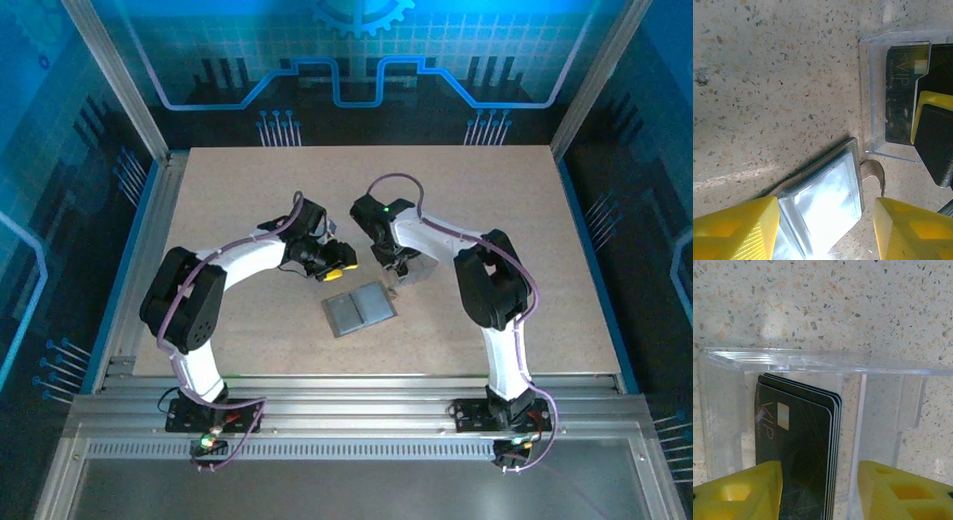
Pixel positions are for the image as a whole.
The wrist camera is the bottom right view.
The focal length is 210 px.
How far must the arm move sideways so the gripper is aligned with the credit cards near x=800, y=438 in millimetres? Positive means right.

-8

Using the camera on the wrist, should the hand be nudged up or down to point right at the credit cards near x=800, y=438?

up

